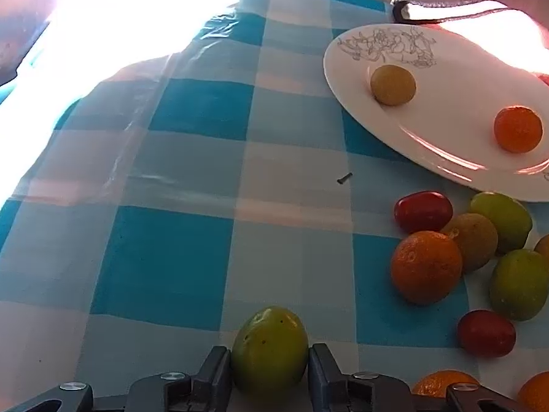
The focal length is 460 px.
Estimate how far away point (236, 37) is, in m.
0.328
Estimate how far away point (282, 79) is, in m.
0.297
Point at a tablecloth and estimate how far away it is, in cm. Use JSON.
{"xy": [126, 24], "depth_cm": 33.2}
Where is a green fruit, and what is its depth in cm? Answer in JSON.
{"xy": [270, 356], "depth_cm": 14.5}
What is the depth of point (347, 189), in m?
0.239
